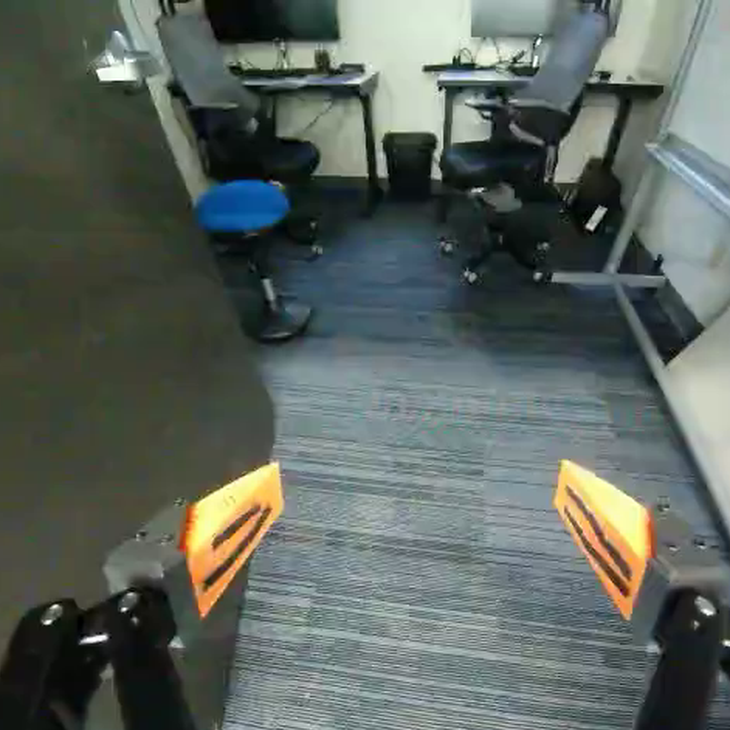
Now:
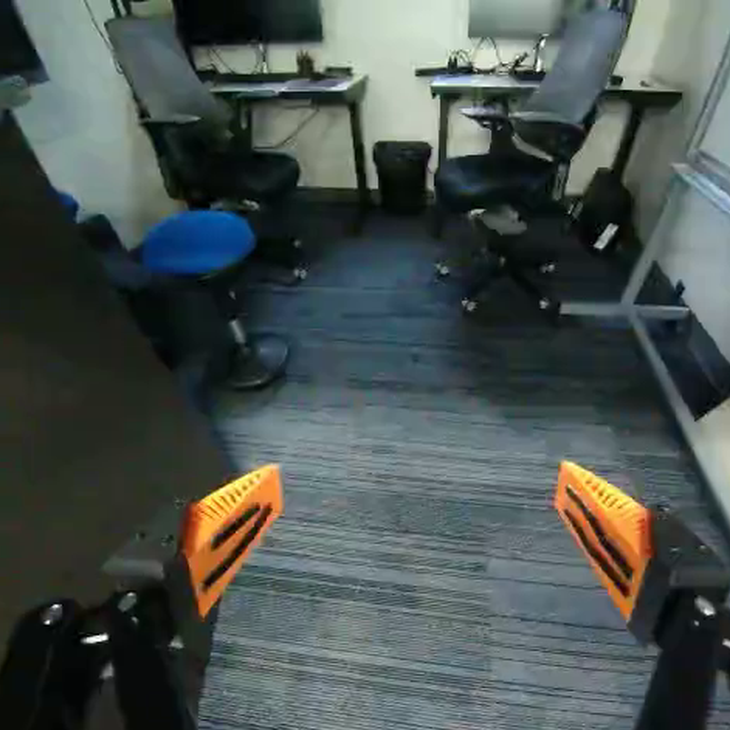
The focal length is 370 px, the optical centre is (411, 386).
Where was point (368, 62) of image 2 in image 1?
[379, 60]
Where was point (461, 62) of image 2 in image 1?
[464, 59]
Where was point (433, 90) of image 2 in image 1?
[439, 84]
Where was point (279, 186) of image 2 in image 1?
[303, 167]
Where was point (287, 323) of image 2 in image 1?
[307, 290]
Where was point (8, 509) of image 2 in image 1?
[149, 350]
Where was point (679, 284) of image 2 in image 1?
[659, 257]
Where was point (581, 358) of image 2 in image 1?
[570, 319]
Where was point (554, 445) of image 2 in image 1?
[544, 386]
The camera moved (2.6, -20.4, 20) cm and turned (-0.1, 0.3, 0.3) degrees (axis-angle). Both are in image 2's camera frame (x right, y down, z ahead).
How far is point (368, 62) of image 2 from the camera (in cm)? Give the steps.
Same point in image 1: (379, 60)
Lens distortion: small
Without the rotation = (379, 60) rotated by (0.1, -0.3, -0.3) degrees = (375, 59)
Disparity in x = 375 - 368 = 7 px, too small to triangulate
Depth ≈ 216.8 cm
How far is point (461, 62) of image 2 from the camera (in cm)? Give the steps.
Same point in image 1: (464, 59)
Lens distortion: small
Without the rotation = (464, 59) rotated by (0.1, -0.3, -0.3) degrees = (460, 58)
Disparity in y = 58 - 62 = -4 px, too small to triangulate
Depth ≈ 209.9 cm
